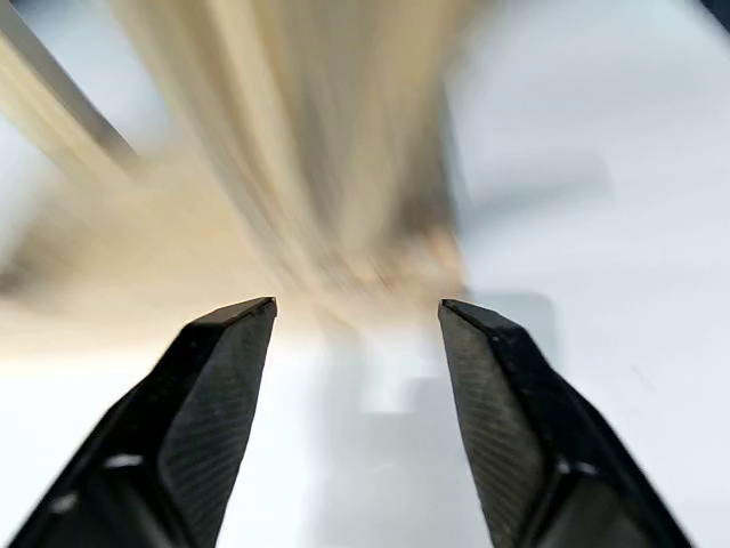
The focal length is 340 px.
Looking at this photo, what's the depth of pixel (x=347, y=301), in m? 0.140 meters, roughly.
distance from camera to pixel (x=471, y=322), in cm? 7.6 centimeters or so.
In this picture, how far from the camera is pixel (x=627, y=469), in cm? Somewhere near 5.7 centimeters.
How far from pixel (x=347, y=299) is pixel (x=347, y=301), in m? Around 0.001 meters, point to point.
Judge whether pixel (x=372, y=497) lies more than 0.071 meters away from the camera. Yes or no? yes
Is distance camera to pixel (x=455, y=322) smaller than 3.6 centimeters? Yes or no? no
